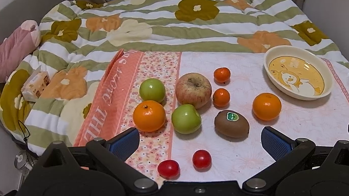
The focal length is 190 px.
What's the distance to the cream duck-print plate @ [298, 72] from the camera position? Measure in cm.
46.1 cm
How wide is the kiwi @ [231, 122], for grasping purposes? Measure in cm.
6.6 cm
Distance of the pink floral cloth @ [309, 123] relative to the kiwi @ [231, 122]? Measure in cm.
18.5 cm
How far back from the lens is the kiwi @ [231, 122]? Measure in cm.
32.2 cm
